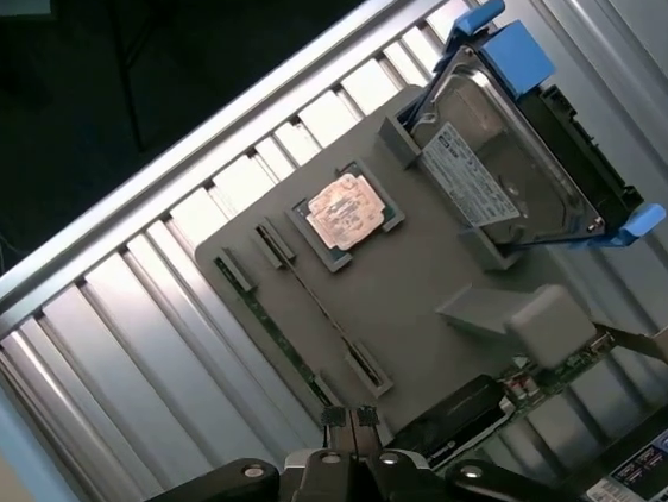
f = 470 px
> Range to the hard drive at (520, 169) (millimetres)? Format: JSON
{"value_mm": 213}
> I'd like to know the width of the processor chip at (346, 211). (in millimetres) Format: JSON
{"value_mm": 49}
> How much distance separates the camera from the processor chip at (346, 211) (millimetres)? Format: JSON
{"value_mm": 325}
